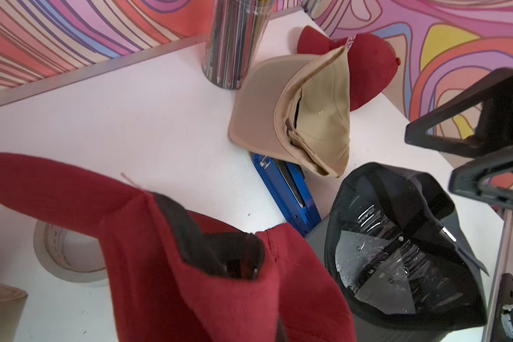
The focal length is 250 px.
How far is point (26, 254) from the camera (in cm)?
25.5
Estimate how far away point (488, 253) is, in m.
0.51
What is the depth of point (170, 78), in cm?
41.5
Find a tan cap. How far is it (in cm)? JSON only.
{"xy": [289, 123], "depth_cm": 38.3}
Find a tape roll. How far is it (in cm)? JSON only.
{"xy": [69, 254], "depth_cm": 26.5}
